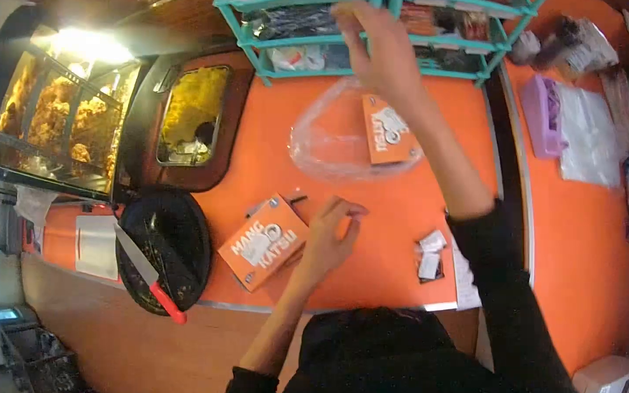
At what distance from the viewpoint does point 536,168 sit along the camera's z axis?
1.530ft

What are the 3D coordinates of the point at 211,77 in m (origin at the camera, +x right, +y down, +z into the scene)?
(-0.298, -0.334, 0.673)

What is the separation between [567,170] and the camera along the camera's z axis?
17.76 inches

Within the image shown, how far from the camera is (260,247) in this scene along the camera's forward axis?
0.51 m

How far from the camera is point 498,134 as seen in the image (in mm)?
1023

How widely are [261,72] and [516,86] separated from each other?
653 millimetres

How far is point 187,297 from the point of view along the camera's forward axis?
1.904 feet

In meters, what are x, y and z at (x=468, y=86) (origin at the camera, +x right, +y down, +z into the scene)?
(0.417, -0.309, 0.610)

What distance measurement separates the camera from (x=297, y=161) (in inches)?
23.81

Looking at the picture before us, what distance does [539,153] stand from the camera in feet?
1.51

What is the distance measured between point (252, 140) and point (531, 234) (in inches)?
28.77

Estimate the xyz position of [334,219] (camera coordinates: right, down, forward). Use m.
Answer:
(0.031, 0.035, 0.410)

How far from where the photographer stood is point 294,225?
503 mm

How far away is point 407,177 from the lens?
0.59m
